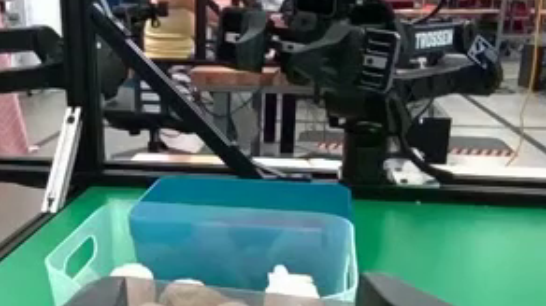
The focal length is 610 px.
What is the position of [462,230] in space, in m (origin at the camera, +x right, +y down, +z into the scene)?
(0.210, 0.089, 0.725)

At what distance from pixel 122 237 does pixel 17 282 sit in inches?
4.97

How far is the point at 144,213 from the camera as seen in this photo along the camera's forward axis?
0.51 m

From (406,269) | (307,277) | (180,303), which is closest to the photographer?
(180,303)

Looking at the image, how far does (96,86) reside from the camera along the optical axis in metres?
0.79

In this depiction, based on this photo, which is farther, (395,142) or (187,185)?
(395,142)

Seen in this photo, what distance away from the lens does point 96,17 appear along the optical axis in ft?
2.52

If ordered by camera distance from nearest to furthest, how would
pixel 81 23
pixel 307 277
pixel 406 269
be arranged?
pixel 307 277 < pixel 406 269 < pixel 81 23

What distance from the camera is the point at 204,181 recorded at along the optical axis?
24.58 inches

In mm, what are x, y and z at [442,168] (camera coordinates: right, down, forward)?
(221, 24, 861)

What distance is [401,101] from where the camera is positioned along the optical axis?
29.76 inches

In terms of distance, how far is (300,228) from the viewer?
0.50m

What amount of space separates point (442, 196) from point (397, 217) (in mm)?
87

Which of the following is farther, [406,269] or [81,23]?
[81,23]

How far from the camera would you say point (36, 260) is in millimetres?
587

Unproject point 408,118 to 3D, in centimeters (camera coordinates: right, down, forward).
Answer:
(15.8, -3.9, 77.2)

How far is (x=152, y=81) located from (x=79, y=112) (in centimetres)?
10.6

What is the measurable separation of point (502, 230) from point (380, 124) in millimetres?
183

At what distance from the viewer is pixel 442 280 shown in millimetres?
593

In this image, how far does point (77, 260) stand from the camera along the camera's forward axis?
54.3 centimetres

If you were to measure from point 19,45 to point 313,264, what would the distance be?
546mm

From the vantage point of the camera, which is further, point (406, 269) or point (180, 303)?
point (406, 269)

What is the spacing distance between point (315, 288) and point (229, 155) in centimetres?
38.1
